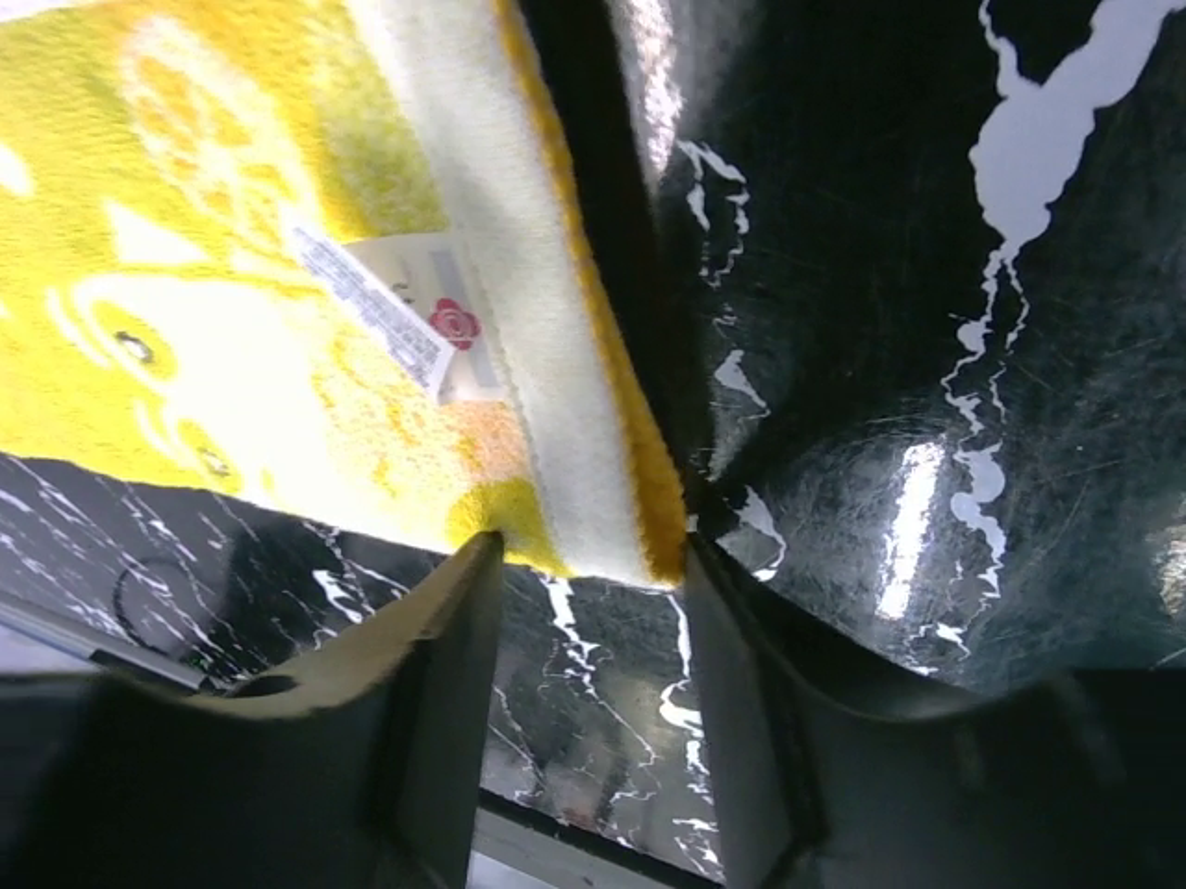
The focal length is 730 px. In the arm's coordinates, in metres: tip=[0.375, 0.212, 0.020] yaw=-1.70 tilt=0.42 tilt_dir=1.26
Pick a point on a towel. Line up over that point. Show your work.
Towel: pixel (302, 287)
Where the gripper would land: (591, 546)
Gap right in the picture ≈ -0.055 m
Gap up in the picture ≈ 0.048 m
Picture right, in the arm's axes = (cos(yaw), sin(yaw)) = (cos(-1.70), sin(-1.70)) = (-0.129, -0.992)
Picture up, in the arm's axes = (-sin(yaw), cos(yaw)) = (0.992, -0.129)
Move = gap right · picture right + gap up · picture up = -0.055 · (-0.129, -0.992) + 0.048 · (0.992, -0.129) = (0.055, 0.048) m
Goal = tip + move = (0.375, 0.212) + (0.055, 0.048) = (0.430, 0.260) m
Length of the move = √(0.055² + 0.048²) = 0.073 m
Lined up before the move (within 0.02 m)? 0.073 ≥ 0.02, so no
